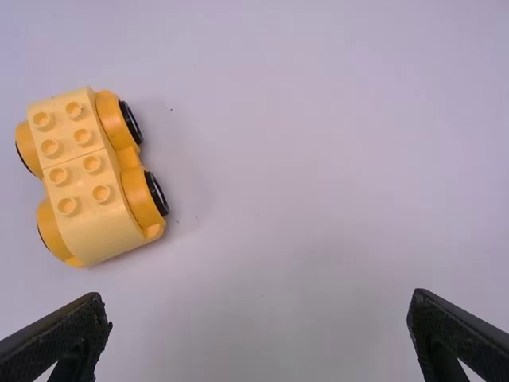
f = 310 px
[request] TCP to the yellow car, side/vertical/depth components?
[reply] To get to the yellow car: 7.9 cm to the left, 1.4 cm up and 6.6 cm forward.
